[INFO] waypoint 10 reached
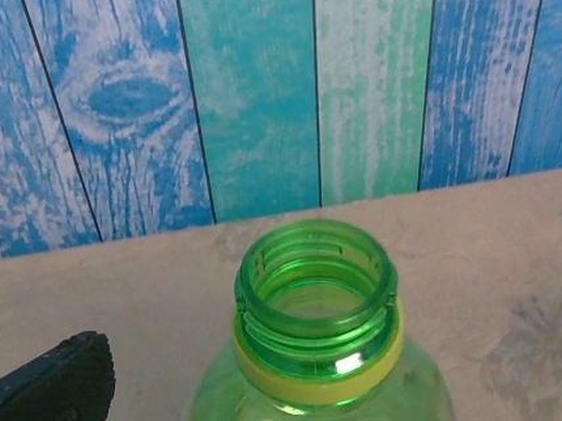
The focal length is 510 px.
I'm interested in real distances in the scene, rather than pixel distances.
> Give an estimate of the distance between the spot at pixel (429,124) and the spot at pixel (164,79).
22.4 centimeters.
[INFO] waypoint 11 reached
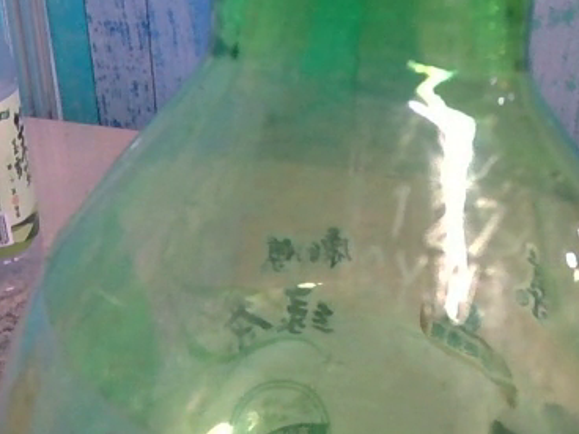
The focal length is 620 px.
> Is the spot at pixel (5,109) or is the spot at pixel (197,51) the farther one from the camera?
The spot at pixel (197,51).
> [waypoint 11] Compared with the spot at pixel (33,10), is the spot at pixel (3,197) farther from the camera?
Nope.
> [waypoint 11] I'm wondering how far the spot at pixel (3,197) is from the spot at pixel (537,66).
49.5 centimeters.
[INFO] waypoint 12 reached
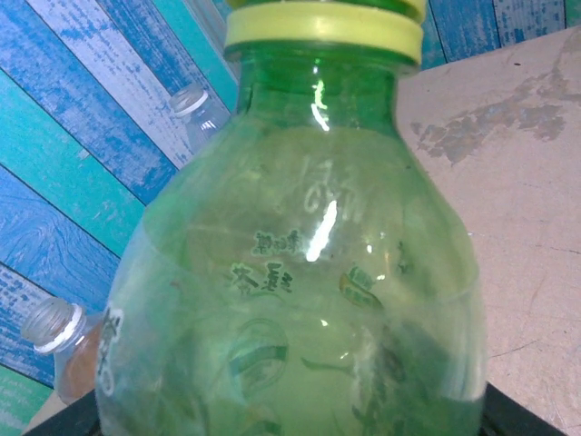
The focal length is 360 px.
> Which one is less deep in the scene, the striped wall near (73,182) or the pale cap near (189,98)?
The pale cap.
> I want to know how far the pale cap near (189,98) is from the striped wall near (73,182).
28.4 centimeters.
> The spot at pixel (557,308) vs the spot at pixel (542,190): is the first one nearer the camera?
Yep.
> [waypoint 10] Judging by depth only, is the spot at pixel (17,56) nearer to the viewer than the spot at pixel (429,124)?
Yep.
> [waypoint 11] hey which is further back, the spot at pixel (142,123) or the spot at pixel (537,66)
The spot at pixel (142,123).
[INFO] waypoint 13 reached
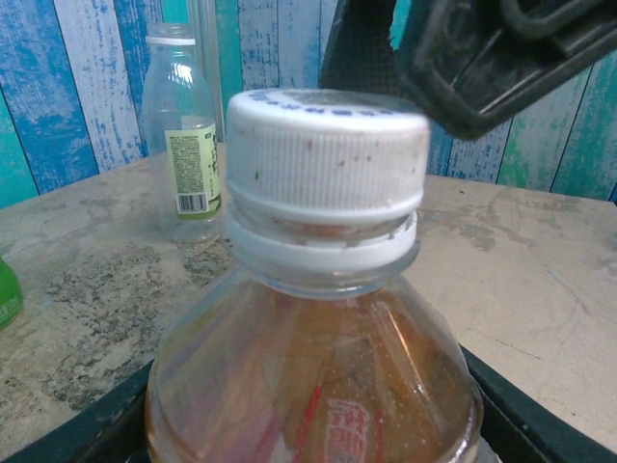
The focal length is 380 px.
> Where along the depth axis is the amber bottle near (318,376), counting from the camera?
5.7 centimeters.
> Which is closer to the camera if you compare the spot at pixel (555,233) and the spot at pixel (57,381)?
The spot at pixel (57,381).
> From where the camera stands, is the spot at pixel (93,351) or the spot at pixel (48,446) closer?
The spot at pixel (48,446).
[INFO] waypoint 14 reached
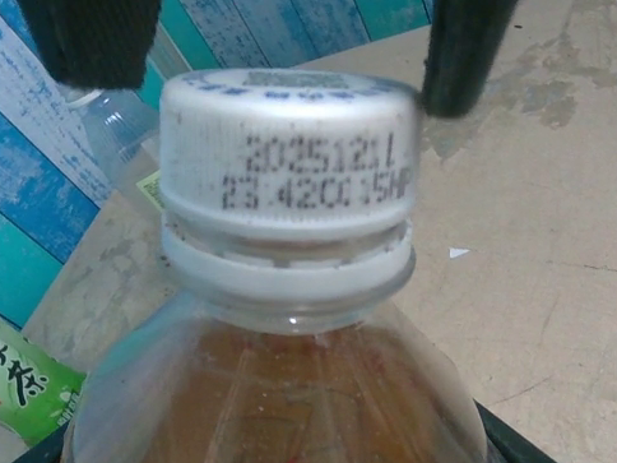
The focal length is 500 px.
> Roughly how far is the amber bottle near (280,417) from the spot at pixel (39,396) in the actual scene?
34.8 centimeters.
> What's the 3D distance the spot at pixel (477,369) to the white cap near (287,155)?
28.2 centimeters.
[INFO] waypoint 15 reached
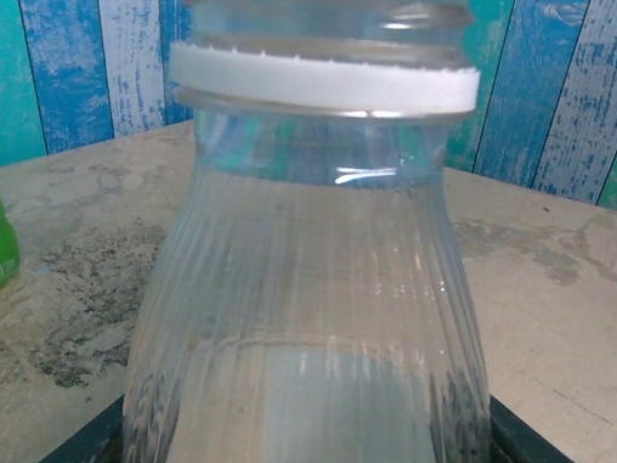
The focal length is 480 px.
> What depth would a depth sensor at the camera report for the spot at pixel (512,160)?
64.8 centimeters.
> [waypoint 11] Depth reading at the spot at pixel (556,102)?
60.7 centimeters.
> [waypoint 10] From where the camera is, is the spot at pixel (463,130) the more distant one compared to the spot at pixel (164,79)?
Yep.
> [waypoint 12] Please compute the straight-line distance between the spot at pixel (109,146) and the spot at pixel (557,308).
59.8 centimeters.
